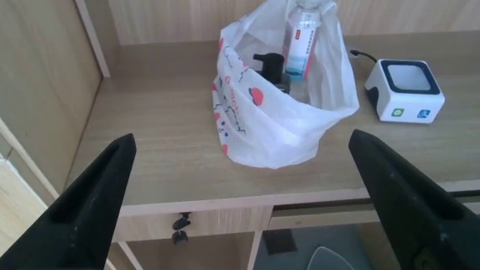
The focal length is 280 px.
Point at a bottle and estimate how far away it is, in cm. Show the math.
Pixel: (304, 21)
Opposite edges: (285, 36), (314, 40)
Size in pixels = sqrt((314 - 285)^2 + (40 - 36)^2) = 29 px
Physical size ≈ 4.7 cm
Depth = focal length * physical size / size in pixels = 280 * 4.7 / 29 = 45.4 cm
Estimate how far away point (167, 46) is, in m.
0.646
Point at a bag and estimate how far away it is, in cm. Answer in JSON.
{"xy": [272, 127], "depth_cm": 36.8}
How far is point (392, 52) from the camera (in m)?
0.657
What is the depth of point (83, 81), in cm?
48.4
